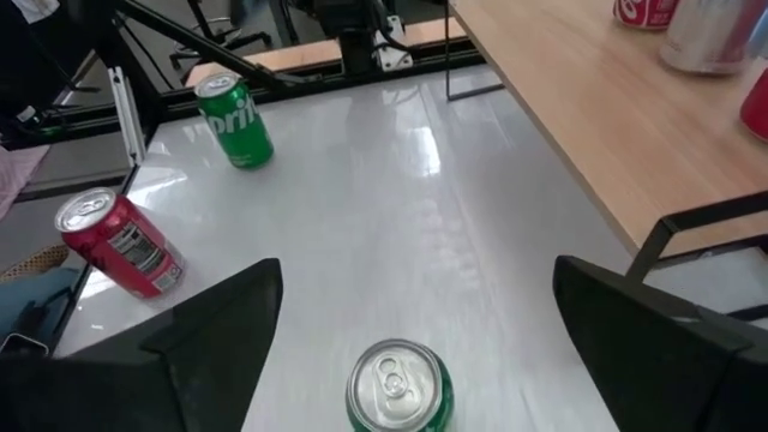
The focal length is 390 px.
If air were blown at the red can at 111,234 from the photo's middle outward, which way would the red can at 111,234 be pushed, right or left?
left

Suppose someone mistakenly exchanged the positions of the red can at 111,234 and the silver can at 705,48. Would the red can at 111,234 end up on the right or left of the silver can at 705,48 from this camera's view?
right

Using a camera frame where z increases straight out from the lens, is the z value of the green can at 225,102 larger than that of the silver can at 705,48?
yes

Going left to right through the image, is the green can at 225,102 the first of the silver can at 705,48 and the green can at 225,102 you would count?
yes

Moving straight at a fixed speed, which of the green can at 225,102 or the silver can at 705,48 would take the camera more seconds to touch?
the green can

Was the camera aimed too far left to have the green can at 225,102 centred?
no

